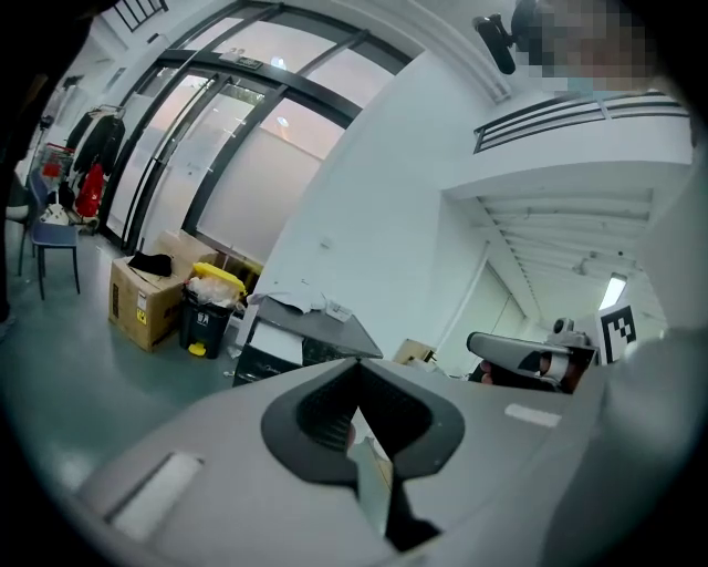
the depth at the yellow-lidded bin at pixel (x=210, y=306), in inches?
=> The yellow-lidded bin at pixel (x=210, y=306) sits about 33.9 inches away.
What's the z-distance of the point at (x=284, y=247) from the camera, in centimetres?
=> Roughly 124.8 centimetres.
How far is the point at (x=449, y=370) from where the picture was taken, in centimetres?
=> Somewhere near 258.0 centimetres.
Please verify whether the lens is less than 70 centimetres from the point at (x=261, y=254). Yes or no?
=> no
